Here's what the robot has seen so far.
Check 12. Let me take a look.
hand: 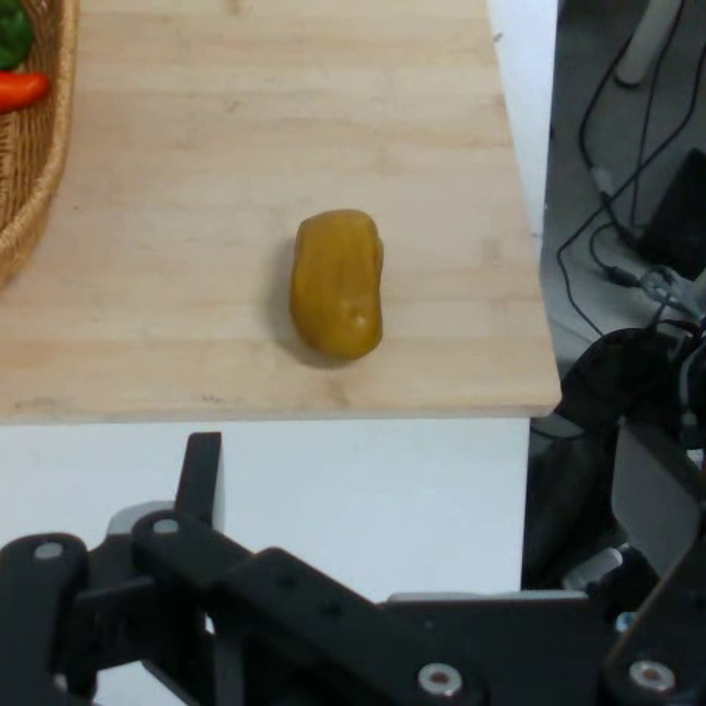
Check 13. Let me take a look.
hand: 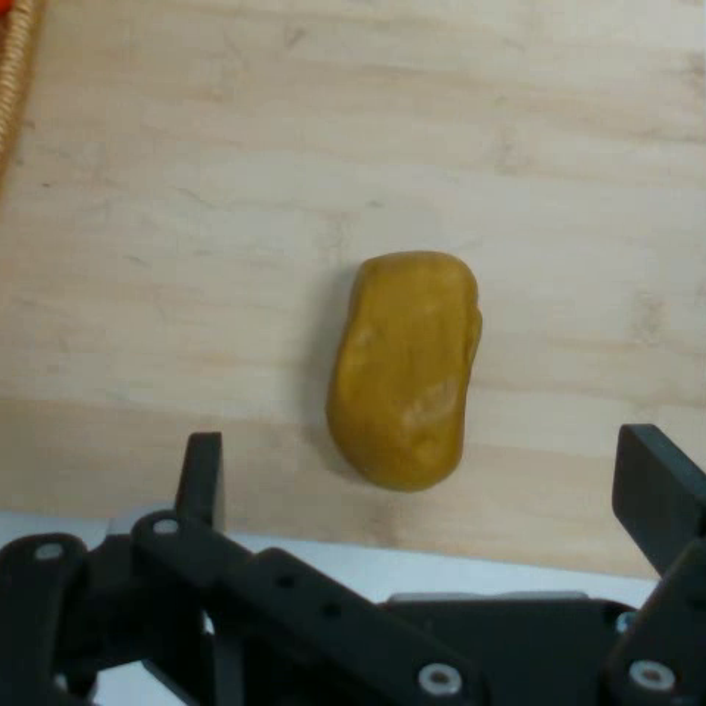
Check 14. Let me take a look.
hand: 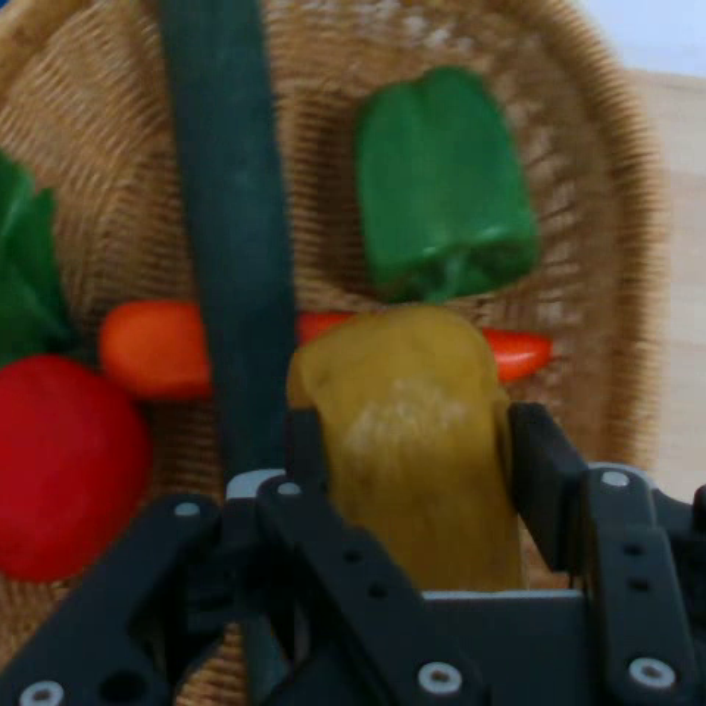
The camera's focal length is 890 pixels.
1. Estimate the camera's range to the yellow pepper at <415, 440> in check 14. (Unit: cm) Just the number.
18.7
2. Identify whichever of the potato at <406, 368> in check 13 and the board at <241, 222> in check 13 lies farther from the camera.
board
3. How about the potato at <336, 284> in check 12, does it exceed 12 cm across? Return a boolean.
False
